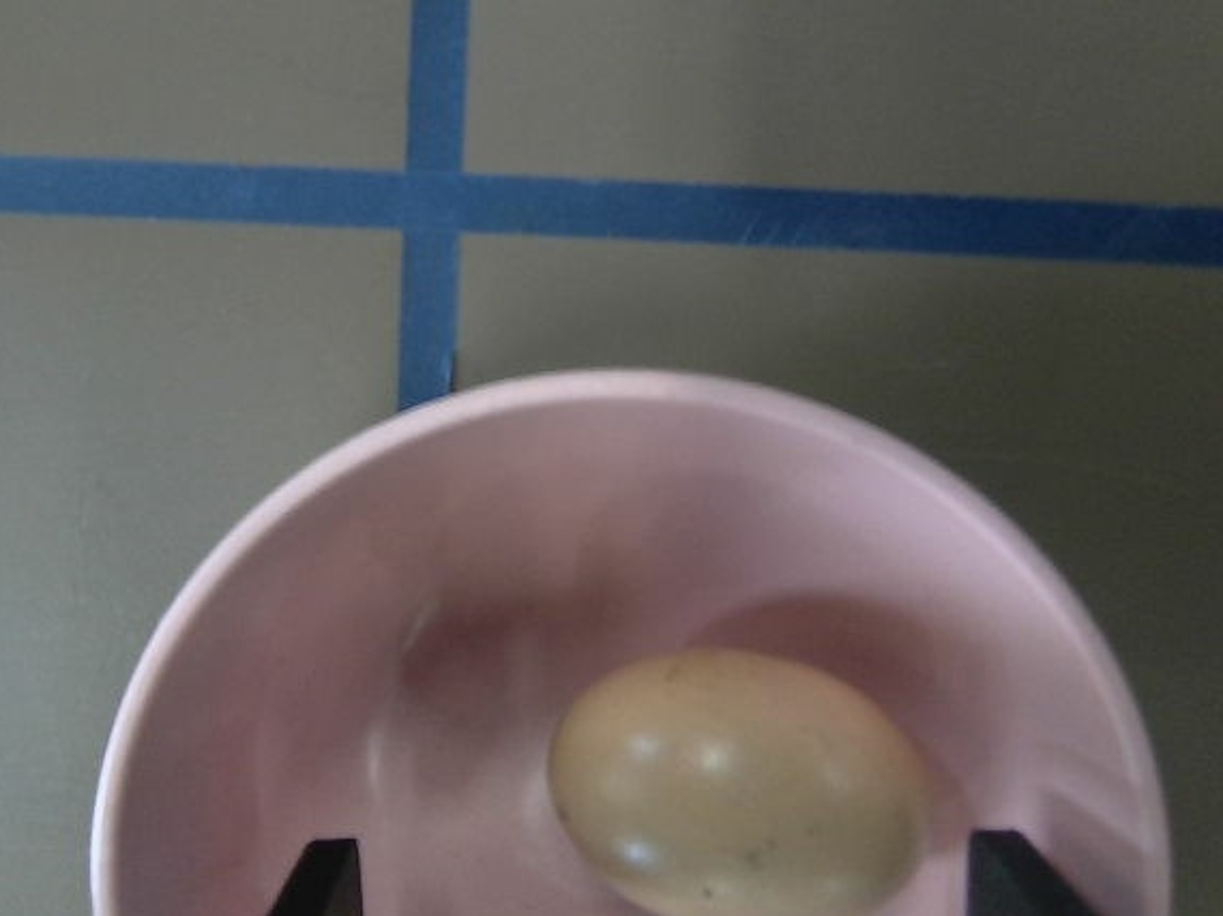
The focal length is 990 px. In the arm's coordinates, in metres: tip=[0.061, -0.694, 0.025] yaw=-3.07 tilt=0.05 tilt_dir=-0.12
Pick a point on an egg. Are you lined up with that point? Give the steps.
Egg: pixel (737, 788)
Going straight down, the gripper lands at: (655, 857)
Gap right in the picture ≈ 0.011 m
Gap up in the picture ≈ 0.018 m
Picture right, in the arm's axes = (cos(yaw), sin(yaw)) = (cos(-3.07), sin(-3.07)) = (-0.997, -0.072)
Picture up, in the arm's axes = (-sin(yaw), cos(yaw)) = (0.072, -0.997)
Move = gap right · picture right + gap up · picture up = 0.011 · (-0.997, -0.072) + 0.018 · (0.072, -0.997) = (-0.010, -0.019) m
New position = tip + move = (0.061, -0.694) + (-0.010, -0.019) = (0.051, -0.713) m
Distance to move = √((-0.010)² + (-0.019)²) = 0.021 m
Lined up (within 0.02 m)? 0.021 ≥ 0.02, so no
